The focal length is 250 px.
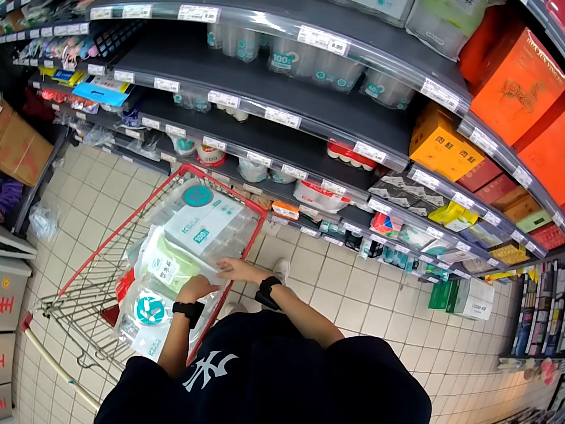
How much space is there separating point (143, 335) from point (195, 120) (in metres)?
0.81

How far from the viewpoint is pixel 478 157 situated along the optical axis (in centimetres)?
52.1

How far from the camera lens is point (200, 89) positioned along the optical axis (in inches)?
25.36

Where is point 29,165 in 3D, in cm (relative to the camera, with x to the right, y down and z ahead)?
(-172.8, -30.1, 105.9)

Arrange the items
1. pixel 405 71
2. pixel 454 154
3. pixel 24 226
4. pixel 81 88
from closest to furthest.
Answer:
1. pixel 405 71
2. pixel 454 154
3. pixel 81 88
4. pixel 24 226

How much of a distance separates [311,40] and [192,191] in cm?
62.7

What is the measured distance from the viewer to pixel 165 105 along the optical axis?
94.3cm

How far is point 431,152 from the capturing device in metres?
0.58

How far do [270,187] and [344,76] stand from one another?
2.248ft

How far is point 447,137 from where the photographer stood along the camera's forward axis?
20.31 inches

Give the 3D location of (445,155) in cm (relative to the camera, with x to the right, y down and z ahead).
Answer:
(44.3, -14.2, 56.5)

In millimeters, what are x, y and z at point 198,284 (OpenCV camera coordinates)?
(-200, 180, 577)

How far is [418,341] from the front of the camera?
5.117 feet

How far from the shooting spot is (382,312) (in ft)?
5.24

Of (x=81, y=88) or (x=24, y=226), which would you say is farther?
(x=24, y=226)

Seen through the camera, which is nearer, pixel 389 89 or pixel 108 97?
pixel 389 89

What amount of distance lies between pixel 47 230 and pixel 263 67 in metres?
1.85

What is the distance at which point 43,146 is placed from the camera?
1.25m

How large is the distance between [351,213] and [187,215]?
74.9 cm

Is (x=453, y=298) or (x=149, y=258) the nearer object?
(x=149, y=258)

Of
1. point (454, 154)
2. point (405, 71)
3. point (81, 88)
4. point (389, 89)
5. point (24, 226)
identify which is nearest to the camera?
point (405, 71)

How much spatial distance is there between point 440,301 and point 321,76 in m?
1.73

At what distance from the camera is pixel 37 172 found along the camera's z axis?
48.26 inches
